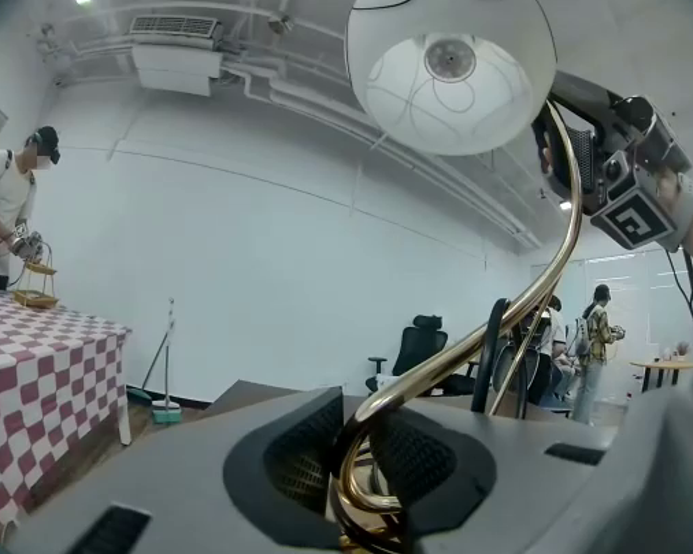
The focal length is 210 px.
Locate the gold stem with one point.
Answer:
(470, 339)

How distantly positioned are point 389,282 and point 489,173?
98.62 inches

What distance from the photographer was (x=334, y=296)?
2028 mm

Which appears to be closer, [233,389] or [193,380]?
[233,389]

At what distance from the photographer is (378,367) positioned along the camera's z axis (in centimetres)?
207.2

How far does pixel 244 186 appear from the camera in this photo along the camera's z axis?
1.749 metres

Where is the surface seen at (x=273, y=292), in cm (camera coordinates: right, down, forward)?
(-65.8, 13.4, 180.6)

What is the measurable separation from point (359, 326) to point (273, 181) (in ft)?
5.542

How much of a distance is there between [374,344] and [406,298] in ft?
2.133

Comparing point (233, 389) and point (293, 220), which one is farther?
point (293, 220)

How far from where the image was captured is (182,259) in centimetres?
152.0

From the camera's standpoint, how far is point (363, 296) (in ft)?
7.036

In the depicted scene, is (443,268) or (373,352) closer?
(373,352)

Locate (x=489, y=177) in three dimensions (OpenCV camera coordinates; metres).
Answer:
(2.421, -1.735, 2.882)

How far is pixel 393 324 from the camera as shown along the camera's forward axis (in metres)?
2.272

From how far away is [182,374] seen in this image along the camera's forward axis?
1.451 m

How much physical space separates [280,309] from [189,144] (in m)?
1.843

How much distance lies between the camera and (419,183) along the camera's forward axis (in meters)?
2.584
